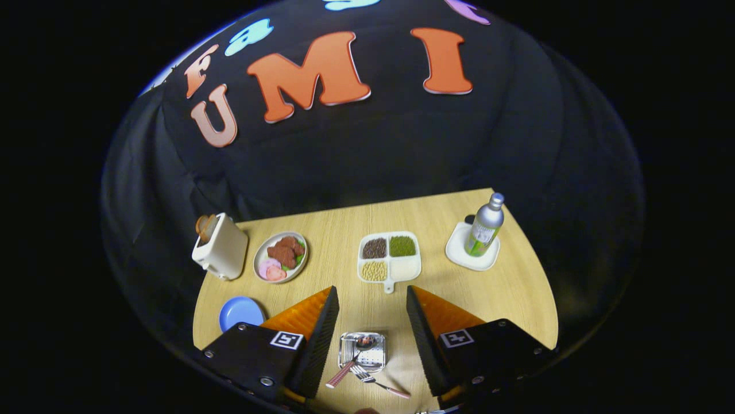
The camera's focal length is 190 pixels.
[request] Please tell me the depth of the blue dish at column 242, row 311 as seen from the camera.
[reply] ~377 mm
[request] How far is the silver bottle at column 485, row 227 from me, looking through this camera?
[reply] ~320 mm
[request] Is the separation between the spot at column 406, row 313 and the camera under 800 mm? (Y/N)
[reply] Y
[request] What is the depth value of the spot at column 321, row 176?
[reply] ~668 mm
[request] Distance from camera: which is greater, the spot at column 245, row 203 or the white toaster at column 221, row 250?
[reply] the spot at column 245, row 203
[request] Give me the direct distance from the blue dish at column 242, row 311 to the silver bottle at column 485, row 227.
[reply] ~673 mm
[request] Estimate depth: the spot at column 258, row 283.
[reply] ~468 mm
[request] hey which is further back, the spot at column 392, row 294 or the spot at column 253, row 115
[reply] the spot at column 253, row 115
